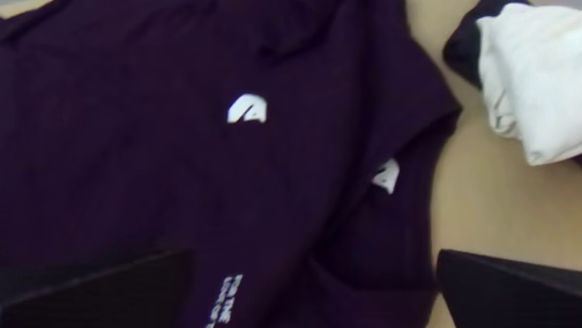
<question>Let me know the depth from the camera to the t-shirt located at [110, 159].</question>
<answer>0.337 meters</answer>
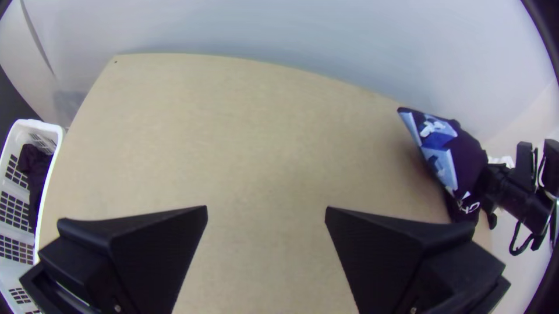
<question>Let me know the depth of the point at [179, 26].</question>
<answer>0.310 meters</answer>
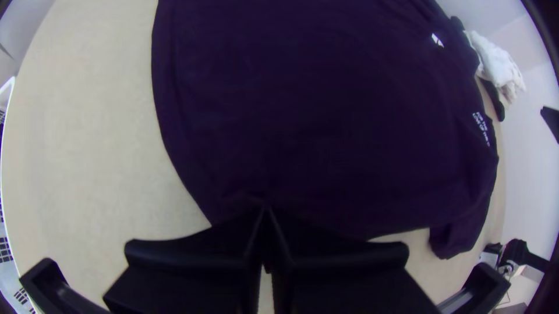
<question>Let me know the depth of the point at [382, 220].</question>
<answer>0.154 meters</answer>
